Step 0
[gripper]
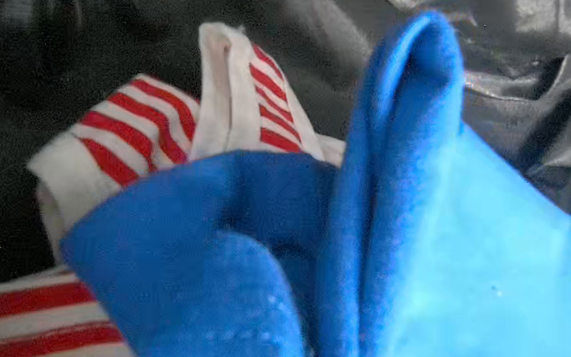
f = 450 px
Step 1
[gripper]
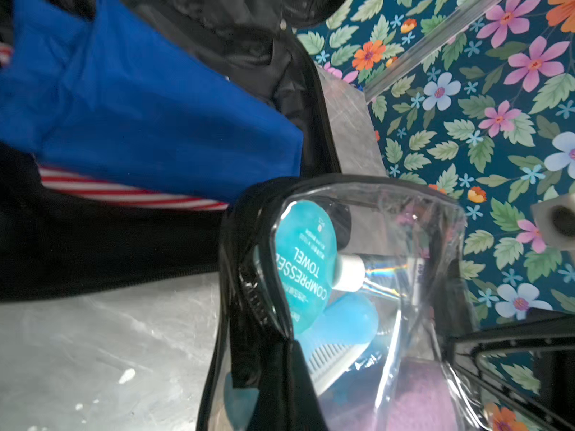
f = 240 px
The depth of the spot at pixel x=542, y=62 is 0.492 meters.
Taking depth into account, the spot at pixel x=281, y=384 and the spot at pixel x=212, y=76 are 0.311 meters apart.
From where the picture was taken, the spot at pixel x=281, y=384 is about 0.071 meters away.
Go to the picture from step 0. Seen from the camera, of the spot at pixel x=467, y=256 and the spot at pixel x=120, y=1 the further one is the spot at pixel x=120, y=1.
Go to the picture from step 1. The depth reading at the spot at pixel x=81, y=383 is 0.208 meters.
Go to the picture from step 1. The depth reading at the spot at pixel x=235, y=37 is 0.363 meters.
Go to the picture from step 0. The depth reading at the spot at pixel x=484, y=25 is 0.212 meters.
